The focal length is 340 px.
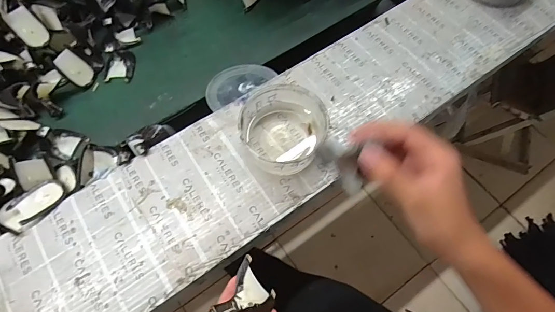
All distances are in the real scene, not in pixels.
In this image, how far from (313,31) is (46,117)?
0.47 meters

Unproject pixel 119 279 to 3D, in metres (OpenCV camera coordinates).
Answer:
(-0.196, 0.153, 0.416)

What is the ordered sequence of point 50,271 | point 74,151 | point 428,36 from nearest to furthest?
point 50,271 → point 74,151 → point 428,36

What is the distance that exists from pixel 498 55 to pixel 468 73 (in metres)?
0.07

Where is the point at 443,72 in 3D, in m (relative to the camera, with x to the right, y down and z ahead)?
(0.273, -0.138, 0.553)

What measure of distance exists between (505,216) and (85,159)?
147.2 centimetres

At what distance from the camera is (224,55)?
600mm

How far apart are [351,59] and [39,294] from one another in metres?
0.56

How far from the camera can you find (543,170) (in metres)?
1.48

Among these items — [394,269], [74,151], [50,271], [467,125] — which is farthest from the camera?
[467,125]

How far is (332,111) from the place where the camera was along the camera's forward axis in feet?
1.71

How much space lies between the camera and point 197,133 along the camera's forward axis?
504 mm

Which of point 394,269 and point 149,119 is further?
point 394,269

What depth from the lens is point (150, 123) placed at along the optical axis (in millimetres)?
533

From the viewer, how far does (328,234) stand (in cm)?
124.9

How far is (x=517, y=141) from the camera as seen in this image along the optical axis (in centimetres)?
142.0

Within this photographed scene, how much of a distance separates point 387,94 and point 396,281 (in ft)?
2.73

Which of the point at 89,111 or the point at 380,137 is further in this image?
the point at 89,111

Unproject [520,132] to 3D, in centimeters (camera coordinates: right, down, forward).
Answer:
(105.2, -10.0, 145.4)

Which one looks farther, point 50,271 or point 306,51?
point 306,51

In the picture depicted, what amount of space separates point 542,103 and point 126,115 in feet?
4.55

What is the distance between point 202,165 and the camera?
1.584 ft

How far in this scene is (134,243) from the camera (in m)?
0.43
